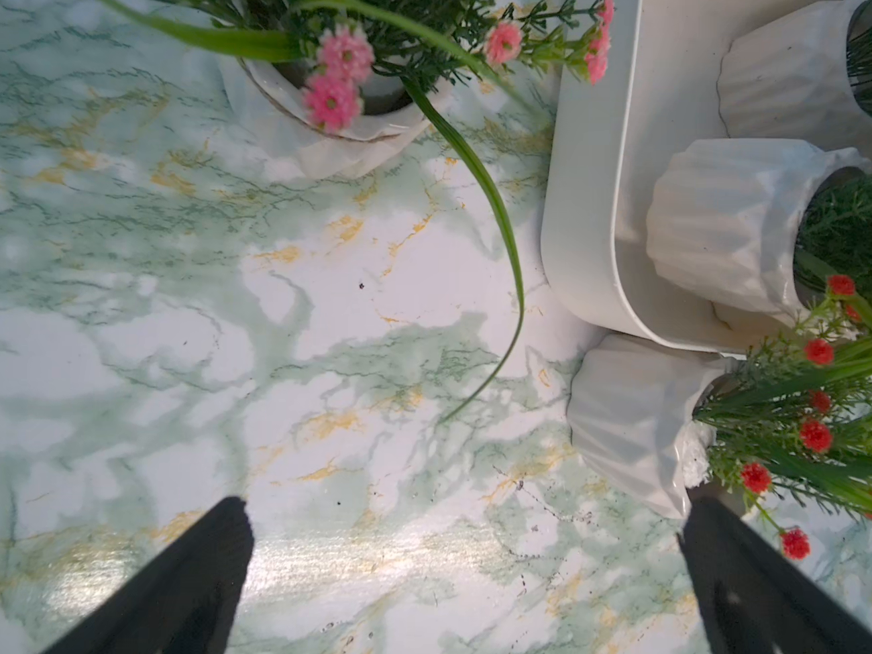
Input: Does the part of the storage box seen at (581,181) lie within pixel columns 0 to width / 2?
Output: No
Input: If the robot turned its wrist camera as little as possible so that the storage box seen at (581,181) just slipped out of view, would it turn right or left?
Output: Left
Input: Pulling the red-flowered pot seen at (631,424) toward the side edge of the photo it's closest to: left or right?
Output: Right
